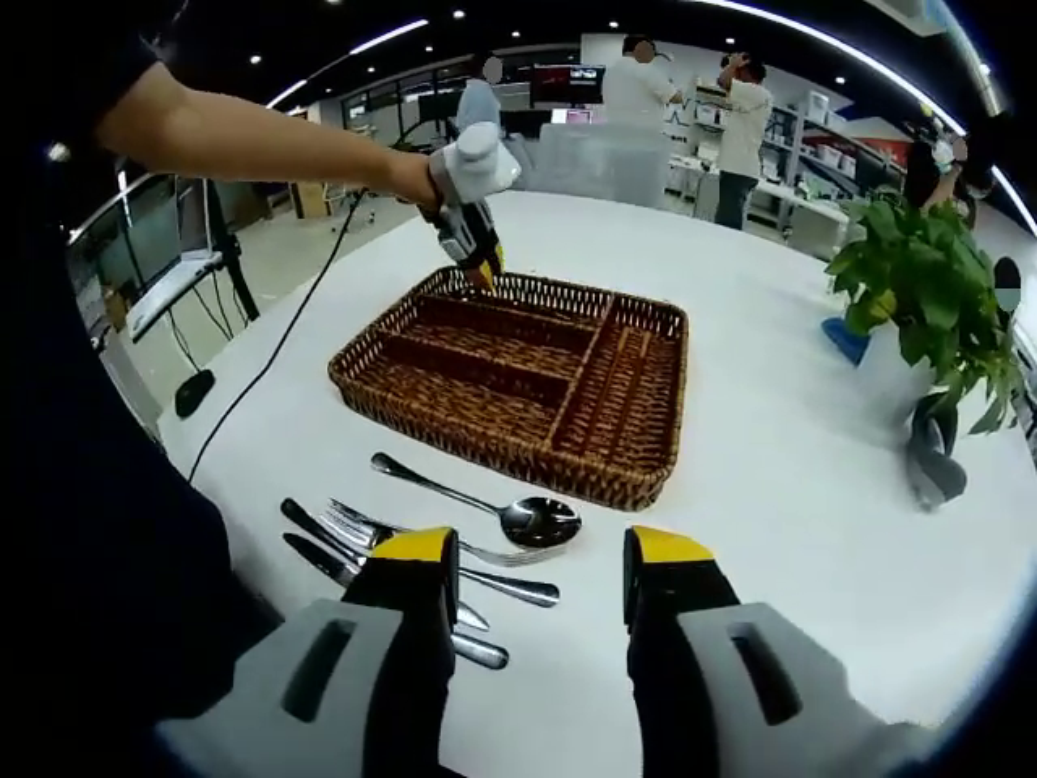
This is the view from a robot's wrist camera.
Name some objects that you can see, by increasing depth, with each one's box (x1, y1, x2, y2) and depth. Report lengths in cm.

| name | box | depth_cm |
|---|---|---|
| silver fork | [329, 498, 564, 567] | 23.5 |
| silver spoon | [371, 452, 582, 548] | 23.6 |
| brown wicker basket | [329, 269, 689, 511] | 31.5 |
| computer monitor | [551, 109, 593, 125] | 229.2 |

